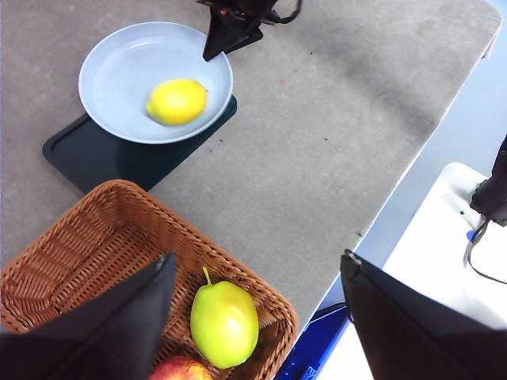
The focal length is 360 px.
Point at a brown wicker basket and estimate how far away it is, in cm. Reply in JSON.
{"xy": [119, 229], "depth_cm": 47.2}
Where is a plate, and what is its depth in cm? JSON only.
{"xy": [145, 55], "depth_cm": 59.4}
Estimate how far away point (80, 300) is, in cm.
42.8
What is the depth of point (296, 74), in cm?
62.9
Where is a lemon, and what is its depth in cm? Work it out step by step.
Position in the image: (177, 100)
Edges: (147, 101), (206, 101)
Size in the image = 206 - 147 = 59 px
Real size: about 8.5 cm
Depth = focal length * real size / size in the image = 360 * 8.5 / 59 = 51.9 cm
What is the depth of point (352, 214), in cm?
51.2
